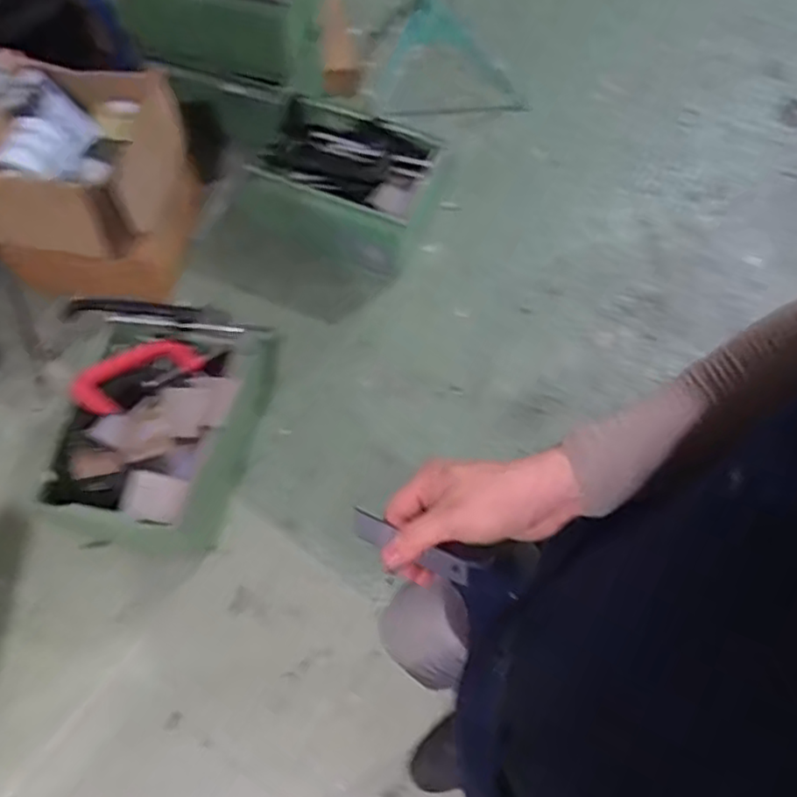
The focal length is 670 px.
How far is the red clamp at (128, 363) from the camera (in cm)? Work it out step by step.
Edge pixels: (75, 405), (191, 345)
Physical span ≈ 28.0 cm
Span in the image = √((191 − 75)² + (405 − 345)²) = 131 px
Depth = focal length × physical span / span in the image = 670 × 28.0 / 131 = 143.2 cm
